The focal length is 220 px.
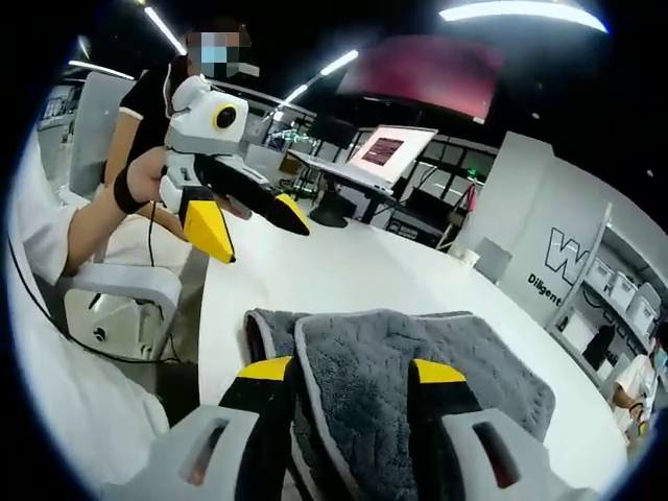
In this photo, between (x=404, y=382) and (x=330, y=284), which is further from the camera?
(x=330, y=284)

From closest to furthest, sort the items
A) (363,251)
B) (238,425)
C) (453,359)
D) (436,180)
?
1. (238,425)
2. (453,359)
3. (363,251)
4. (436,180)

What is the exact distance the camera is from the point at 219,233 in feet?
0.392

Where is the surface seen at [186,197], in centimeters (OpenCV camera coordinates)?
(-11.0, -4.3, 11.9)

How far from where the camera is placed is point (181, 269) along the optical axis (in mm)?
394

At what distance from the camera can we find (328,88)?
12.192 feet

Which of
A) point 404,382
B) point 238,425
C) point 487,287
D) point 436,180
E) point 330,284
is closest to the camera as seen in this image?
point 238,425

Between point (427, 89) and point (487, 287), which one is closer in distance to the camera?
point (427, 89)

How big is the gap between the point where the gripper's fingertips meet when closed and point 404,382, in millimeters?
56

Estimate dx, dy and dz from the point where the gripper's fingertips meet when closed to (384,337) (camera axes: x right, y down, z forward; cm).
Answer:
(2.3, 1.4, 6.0)

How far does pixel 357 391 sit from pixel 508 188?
289.3cm

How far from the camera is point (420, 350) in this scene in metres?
0.177

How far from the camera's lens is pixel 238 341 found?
14.0 cm

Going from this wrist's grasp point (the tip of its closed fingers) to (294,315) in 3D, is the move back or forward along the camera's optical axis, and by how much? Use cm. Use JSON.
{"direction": "forward", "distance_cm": 4.3}

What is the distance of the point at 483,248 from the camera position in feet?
7.109

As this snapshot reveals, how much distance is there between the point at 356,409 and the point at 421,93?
72.7cm

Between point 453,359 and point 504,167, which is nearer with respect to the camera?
point 453,359

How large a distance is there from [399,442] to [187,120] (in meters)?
0.292

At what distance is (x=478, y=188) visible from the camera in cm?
271.2

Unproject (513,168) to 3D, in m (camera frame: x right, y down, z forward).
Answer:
(2.066, -1.139, 1.974)

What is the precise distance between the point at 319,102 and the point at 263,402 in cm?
587.5

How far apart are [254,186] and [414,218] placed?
2.411m

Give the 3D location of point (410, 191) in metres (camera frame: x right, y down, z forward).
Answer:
(1.333, -1.421, 4.260)

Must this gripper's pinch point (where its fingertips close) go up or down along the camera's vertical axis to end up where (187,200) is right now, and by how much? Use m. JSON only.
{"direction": "up", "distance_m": 0.096}

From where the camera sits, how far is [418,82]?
486mm

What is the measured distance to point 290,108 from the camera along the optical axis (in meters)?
4.597

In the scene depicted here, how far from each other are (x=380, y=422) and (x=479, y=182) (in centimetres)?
380.1
